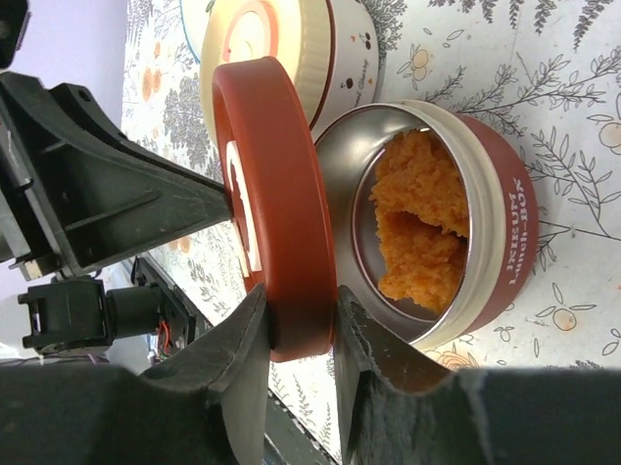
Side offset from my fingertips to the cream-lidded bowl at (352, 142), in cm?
2.5 cm right
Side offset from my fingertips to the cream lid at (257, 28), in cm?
2.7 cm left
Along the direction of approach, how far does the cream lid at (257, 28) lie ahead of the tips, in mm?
163 mm
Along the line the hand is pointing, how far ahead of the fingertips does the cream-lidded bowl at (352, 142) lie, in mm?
96 mm
